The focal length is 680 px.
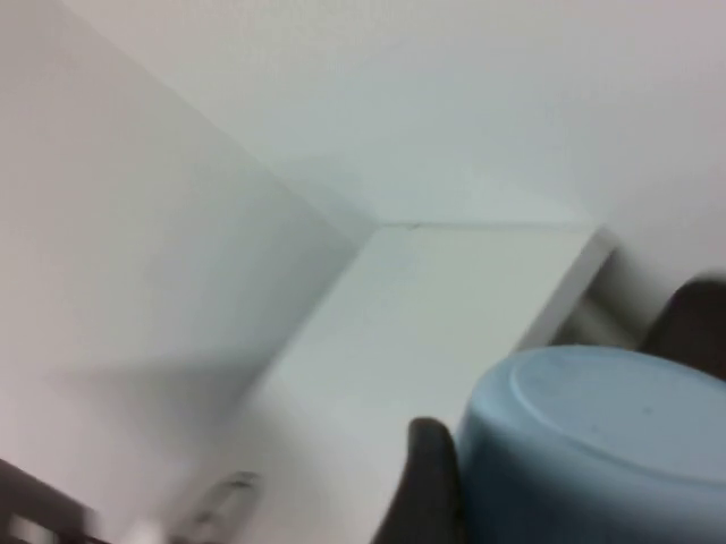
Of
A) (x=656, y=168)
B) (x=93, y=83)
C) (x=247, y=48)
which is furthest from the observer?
(x=93, y=83)

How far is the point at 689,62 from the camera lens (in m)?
0.452

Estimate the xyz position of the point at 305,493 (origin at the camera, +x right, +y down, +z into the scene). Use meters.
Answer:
(-0.063, 0.277, 0.890)

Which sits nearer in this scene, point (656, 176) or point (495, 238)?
point (656, 176)

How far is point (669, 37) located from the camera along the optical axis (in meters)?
0.445

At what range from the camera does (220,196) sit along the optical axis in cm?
123.9

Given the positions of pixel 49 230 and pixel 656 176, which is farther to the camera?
pixel 49 230

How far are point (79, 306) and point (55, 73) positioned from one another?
1.259 ft

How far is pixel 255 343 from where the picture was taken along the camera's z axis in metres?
1.325

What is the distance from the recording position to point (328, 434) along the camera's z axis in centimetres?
93.8

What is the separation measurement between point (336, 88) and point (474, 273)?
11.73 inches

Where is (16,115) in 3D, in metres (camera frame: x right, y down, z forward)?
(-0.532, -0.261, 1.088)

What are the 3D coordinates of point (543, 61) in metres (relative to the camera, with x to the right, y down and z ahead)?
(0.149, -0.173, 0.543)

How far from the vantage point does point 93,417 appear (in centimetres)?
122.4

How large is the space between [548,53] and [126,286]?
34.92 inches

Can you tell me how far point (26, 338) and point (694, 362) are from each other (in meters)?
0.999

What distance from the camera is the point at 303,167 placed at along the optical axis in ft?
3.561

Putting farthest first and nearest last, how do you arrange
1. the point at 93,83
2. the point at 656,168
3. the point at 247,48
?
1. the point at 93,83
2. the point at 247,48
3. the point at 656,168

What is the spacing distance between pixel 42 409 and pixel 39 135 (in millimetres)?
462

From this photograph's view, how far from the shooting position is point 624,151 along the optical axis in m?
0.583

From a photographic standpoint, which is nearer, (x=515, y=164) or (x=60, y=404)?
(x=515, y=164)

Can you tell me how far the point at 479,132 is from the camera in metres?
0.694

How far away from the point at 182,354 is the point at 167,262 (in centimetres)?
17.6
